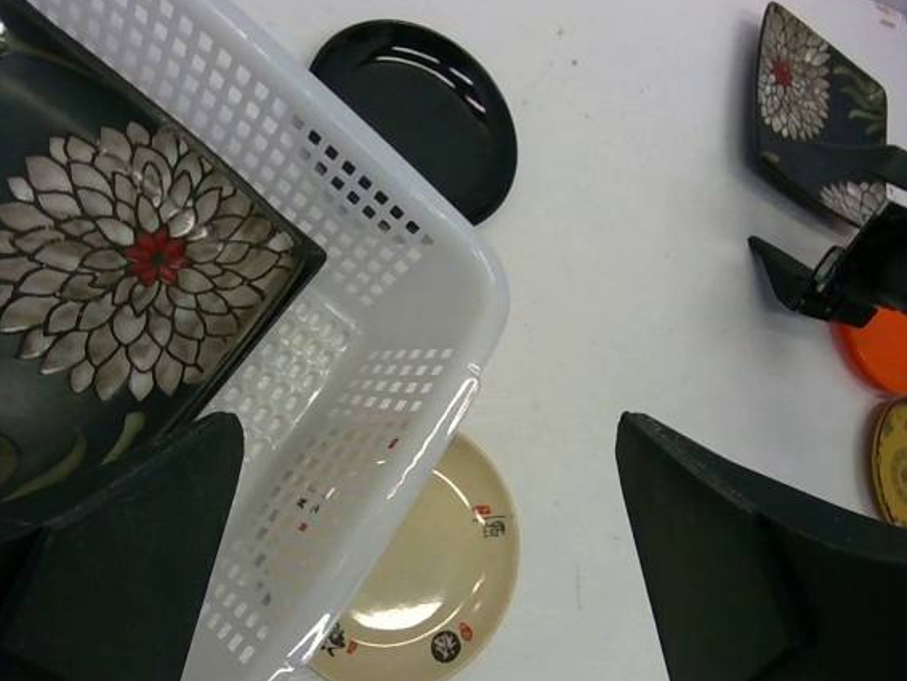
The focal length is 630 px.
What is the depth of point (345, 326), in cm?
37.0
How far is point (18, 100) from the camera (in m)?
0.280
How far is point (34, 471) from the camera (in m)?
0.254
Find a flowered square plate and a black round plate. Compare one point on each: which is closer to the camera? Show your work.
Flowered square plate: at (816, 96), depth ≈ 62.4 cm
Black round plate: at (423, 93), depth ≈ 42.0 cm
Comparison: 42.0 < 62.4
Closer: black round plate
